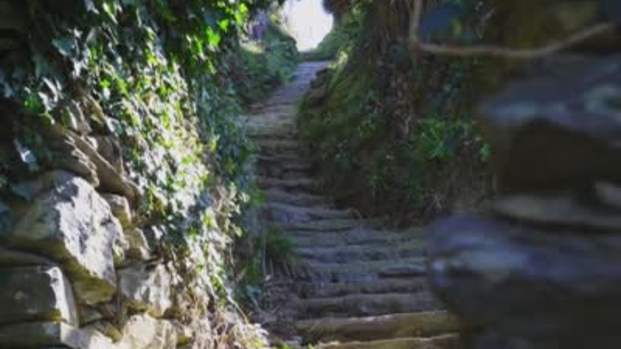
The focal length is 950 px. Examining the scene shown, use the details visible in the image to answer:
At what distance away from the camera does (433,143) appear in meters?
7.10

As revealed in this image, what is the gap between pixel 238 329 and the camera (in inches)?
171

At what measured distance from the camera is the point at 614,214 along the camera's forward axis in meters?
0.90

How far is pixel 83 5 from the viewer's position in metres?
3.10

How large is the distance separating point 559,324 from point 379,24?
7577 mm

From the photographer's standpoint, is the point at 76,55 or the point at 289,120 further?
the point at 289,120

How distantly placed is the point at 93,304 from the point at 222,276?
139 centimetres

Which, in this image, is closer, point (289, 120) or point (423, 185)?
point (423, 185)

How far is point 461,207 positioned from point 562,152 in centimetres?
576

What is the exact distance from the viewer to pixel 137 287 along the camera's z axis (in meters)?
3.35

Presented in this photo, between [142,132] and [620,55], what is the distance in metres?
2.81

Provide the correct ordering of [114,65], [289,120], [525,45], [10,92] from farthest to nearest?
[289,120], [114,65], [10,92], [525,45]

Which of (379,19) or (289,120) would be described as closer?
(379,19)

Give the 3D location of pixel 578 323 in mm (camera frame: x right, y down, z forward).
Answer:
(246, 137, 901)

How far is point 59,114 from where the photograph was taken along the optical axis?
3036 mm

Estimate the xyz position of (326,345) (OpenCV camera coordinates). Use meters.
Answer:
(0.08, 0.83, 4.67)

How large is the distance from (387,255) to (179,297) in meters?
2.55

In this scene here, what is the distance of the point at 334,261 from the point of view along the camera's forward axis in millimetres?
6066

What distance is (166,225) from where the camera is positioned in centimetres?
372

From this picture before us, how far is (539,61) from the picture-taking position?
3.33 ft

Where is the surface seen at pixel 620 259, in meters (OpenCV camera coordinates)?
(0.28, 0.08, 0.89)

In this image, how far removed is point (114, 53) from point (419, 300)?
2476mm

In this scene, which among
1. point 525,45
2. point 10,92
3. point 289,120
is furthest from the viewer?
point 289,120
